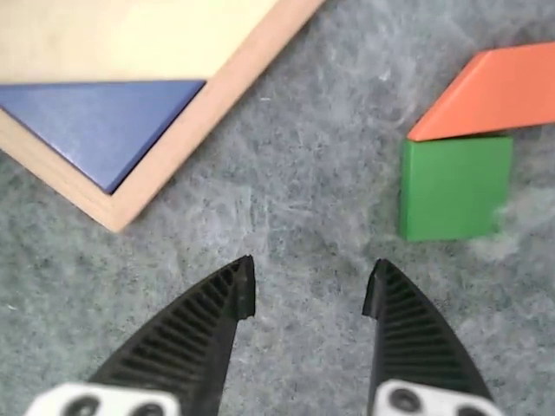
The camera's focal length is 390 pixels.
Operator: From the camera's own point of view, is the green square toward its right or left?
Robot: Right.
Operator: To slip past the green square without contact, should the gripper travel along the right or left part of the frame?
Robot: Left.
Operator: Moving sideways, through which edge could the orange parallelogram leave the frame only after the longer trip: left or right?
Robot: Left.
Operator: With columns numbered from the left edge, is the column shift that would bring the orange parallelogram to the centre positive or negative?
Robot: Negative.
